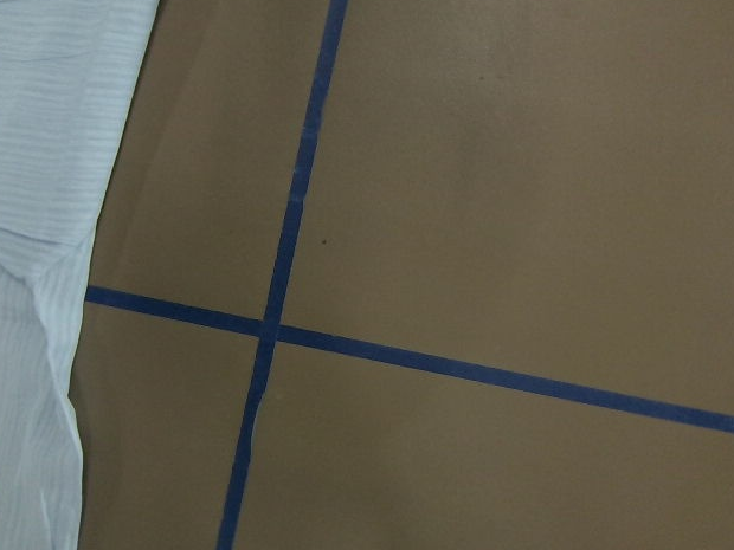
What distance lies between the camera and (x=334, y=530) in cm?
31.9

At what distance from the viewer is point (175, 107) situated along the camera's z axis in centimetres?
31.4

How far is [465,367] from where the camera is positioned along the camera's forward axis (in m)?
0.317

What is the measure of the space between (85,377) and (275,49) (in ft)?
0.720

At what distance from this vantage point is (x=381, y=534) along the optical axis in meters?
0.319

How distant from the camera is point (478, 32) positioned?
1.025ft

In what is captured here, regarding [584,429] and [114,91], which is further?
[584,429]

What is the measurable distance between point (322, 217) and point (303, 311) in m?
0.056

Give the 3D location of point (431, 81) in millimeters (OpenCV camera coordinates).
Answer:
(37, -111, 313)

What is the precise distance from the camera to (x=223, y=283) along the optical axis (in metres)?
0.316

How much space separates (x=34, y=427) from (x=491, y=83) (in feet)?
1.076

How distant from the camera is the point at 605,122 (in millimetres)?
313

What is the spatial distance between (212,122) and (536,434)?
0.853 feet

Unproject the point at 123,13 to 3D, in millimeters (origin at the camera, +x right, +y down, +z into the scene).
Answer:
(-130, -140, 291)

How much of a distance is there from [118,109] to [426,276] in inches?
7.68

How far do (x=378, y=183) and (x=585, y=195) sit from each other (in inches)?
4.68

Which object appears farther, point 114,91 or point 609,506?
point 609,506

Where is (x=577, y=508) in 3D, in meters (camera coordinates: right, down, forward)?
(0.122, 0.136, 0.319)

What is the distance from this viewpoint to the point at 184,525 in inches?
12.57

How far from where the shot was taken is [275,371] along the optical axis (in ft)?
1.040
